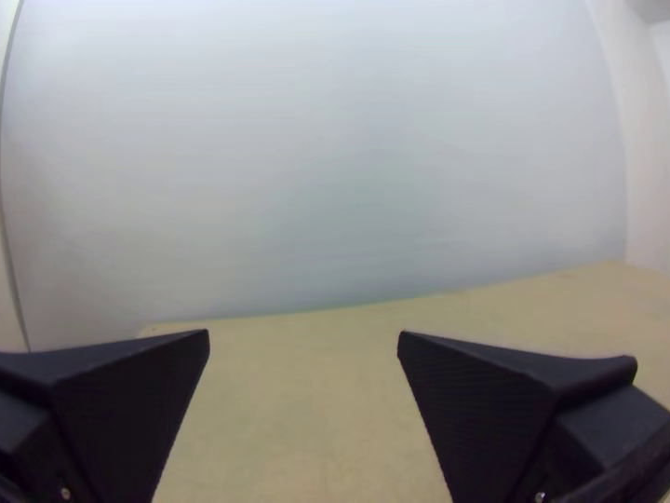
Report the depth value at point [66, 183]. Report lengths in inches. 17.7 inches
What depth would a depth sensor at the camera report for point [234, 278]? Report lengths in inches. 22.2 inches
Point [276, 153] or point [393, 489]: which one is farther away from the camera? Point [276, 153]
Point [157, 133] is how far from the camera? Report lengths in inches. 18.8 inches
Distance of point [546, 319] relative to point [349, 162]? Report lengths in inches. 16.5 inches
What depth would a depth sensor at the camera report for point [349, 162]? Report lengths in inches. 22.2 inches
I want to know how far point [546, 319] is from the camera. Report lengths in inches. 14.9 inches
